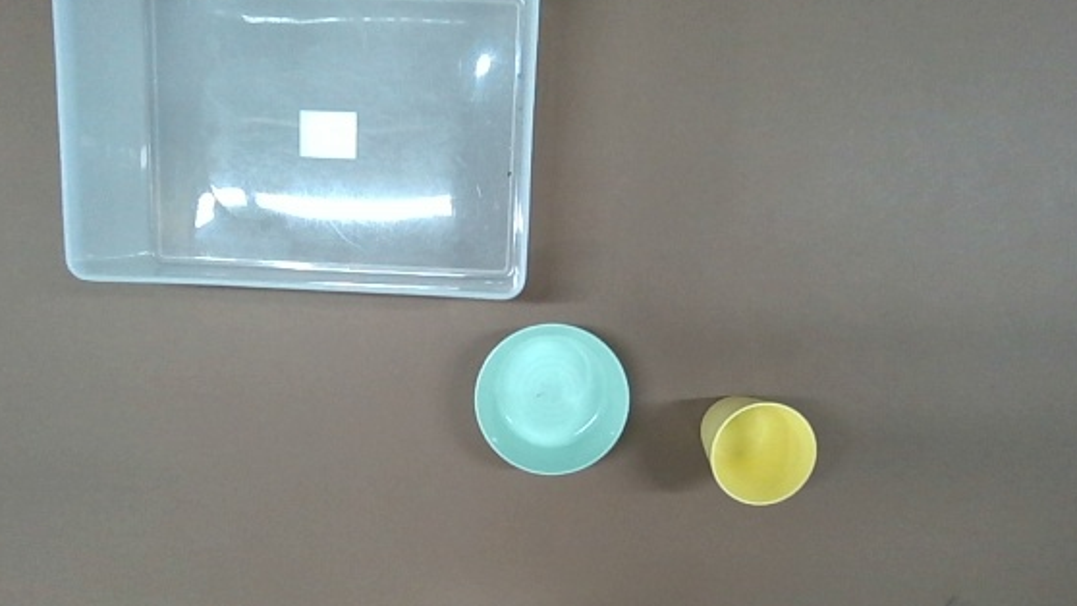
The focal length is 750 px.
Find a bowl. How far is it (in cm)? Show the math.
Position in the image: (551, 400)
Edge pixels: (473, 399), (630, 399)
Size in pixels = 630 - 473 = 157 px
Physical size ≈ 12.6 cm
Depth = focal length * physical size / size in pixels = 750 * 12.6 / 157 = 60.2 cm
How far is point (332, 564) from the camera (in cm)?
65.6
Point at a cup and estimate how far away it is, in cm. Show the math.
Position in the image: (761, 452)
Edge pixels: (703, 451), (817, 451)
Size in pixels = 817 - 703 = 114 px
Physical size ≈ 8.6 cm
Depth = focal length * physical size / size in pixels = 750 * 8.6 / 114 = 56.6 cm
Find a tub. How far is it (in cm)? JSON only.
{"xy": [101, 122], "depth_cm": 54.9}
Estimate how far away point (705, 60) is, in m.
0.579
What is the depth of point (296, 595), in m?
0.661
